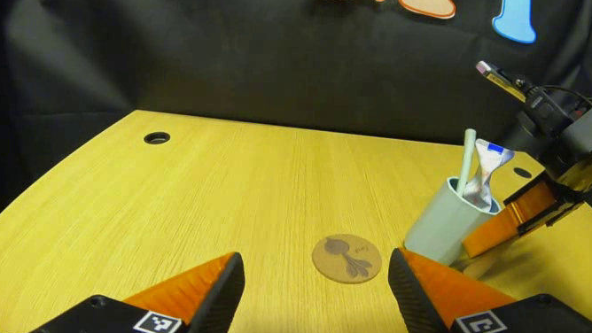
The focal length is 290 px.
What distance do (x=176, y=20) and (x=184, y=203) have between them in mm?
398

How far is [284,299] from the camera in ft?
0.79

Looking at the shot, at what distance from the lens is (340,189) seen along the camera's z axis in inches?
16.19

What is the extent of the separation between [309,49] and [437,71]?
29.5 cm

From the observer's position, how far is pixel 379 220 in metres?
0.35

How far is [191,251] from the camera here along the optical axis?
0.28m

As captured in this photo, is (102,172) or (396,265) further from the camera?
(102,172)

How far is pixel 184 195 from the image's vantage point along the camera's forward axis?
358 millimetres

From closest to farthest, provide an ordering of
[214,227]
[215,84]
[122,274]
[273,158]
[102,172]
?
1. [122,274]
2. [214,227]
3. [102,172]
4. [273,158]
5. [215,84]

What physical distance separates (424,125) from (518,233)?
1.617 ft

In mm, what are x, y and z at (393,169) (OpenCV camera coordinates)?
(170, 9, 475)

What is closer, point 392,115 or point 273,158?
point 273,158

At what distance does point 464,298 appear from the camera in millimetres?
90

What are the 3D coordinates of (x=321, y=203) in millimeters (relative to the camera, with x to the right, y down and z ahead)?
(33, 57, 379)

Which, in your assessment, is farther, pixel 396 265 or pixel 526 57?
pixel 526 57

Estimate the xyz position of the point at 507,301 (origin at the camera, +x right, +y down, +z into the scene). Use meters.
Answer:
(0.081, 0.066, 0.078)

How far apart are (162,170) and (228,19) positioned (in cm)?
33.6

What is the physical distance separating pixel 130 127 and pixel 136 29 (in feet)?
0.76

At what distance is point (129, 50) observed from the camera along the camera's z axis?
48.2cm

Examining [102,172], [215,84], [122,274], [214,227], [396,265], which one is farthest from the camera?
[215,84]

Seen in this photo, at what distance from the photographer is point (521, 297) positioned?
0.727ft

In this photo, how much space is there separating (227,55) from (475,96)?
1.943 ft

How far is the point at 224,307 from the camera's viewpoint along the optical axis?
11.1 centimetres
